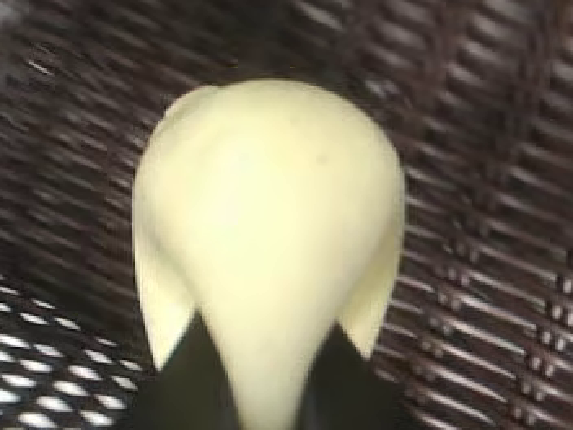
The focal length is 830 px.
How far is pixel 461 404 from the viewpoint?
0.200 metres

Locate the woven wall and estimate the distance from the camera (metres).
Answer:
(564,246), 0.192 metres

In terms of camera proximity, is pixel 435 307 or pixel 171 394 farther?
pixel 435 307

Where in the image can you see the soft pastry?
[269,197]

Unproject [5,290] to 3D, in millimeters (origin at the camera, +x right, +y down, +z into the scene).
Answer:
(-73, 20, 217)

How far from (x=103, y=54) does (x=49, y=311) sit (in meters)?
0.068

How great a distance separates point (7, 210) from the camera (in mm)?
221

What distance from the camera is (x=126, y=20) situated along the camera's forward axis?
0.691 feet

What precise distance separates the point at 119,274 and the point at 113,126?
0.038 meters

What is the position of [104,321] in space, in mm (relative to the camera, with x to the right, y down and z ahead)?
(-47, 27, 216)

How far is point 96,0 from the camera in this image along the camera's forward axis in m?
0.212

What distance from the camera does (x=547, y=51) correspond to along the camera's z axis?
0.190 m

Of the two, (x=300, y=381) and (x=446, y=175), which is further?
(x=446, y=175)

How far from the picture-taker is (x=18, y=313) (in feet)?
0.697

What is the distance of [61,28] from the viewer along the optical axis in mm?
215

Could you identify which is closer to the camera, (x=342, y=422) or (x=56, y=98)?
(x=342, y=422)

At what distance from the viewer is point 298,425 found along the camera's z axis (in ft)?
0.278

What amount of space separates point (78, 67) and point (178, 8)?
1.23 inches

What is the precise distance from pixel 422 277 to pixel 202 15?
84mm
